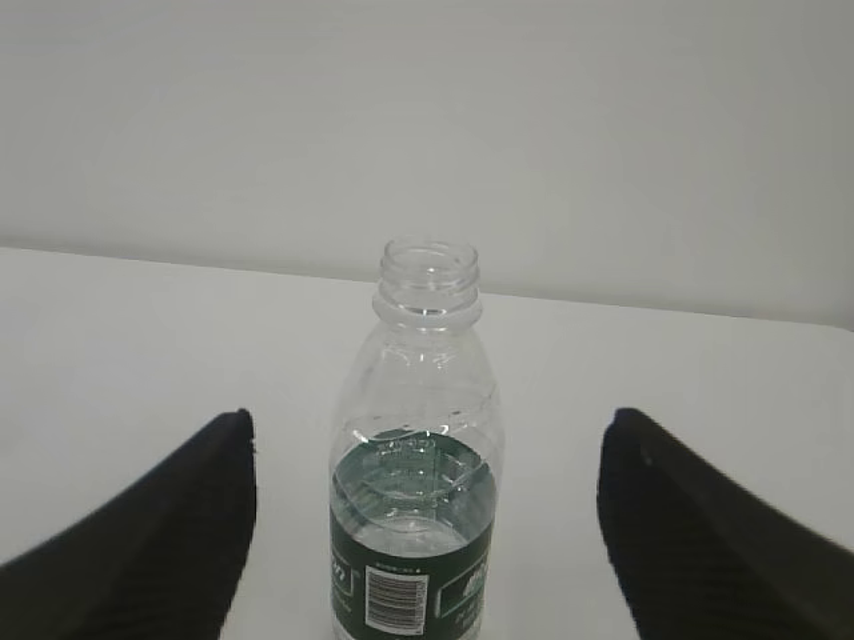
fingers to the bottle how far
8.9cm
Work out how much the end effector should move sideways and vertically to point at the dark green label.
Left: 1.1cm / down: 10.8cm
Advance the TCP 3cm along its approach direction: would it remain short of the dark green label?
Yes
